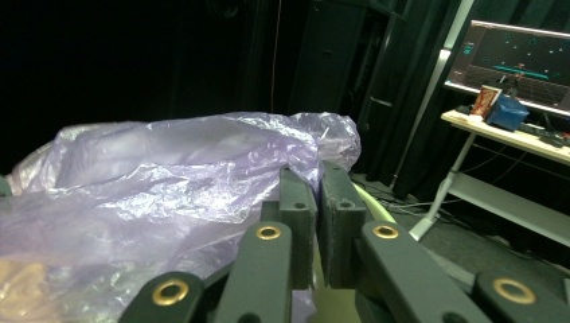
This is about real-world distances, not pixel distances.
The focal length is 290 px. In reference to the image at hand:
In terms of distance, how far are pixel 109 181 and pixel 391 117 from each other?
207.2cm

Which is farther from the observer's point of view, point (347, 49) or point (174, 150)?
point (347, 49)

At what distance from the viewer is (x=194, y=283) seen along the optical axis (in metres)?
0.056

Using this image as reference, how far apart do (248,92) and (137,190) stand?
55.38 inches

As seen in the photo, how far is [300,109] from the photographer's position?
5.294 ft

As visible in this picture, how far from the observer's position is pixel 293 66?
1.581 m

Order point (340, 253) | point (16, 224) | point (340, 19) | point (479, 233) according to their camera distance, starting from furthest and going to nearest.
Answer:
1. point (479, 233)
2. point (340, 19)
3. point (16, 224)
4. point (340, 253)

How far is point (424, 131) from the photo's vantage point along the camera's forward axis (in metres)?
1.887

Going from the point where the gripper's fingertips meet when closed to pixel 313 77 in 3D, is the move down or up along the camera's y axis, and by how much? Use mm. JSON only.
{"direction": "up", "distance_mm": 449}

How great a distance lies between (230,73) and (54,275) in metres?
1.469

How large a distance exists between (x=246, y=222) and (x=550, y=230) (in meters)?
2.008

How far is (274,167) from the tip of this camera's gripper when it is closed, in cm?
2.3

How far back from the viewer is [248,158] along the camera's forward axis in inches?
5.65

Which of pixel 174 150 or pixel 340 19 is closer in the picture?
pixel 174 150

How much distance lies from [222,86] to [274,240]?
1496mm

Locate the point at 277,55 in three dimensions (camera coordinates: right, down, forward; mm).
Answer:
(-34, -535, 1479)

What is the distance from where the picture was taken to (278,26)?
4.585 feet

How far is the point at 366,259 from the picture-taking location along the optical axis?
66 mm

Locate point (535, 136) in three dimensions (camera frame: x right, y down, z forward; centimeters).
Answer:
(112.0, -11.1, 129.2)

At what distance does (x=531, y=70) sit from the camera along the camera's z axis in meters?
1.390

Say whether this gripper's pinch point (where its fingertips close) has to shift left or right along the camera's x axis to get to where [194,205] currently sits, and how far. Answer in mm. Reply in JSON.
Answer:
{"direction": "left", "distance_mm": 46}

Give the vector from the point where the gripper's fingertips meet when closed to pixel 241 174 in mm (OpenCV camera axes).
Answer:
(-29, -1, 22)

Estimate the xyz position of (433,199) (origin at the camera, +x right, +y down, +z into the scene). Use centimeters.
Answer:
(99.7, 25.6, 194.6)

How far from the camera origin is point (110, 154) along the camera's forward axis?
0.160 meters

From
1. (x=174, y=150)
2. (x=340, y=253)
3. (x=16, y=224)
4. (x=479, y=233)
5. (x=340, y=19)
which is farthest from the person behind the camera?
(x=479, y=233)

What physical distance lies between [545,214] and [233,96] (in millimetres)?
1762
